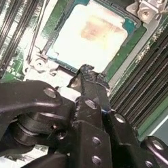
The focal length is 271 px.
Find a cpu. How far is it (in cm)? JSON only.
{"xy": [90, 39], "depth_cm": 19.1}
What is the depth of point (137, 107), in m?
0.230
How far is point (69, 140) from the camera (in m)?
0.094
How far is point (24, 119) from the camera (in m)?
0.106
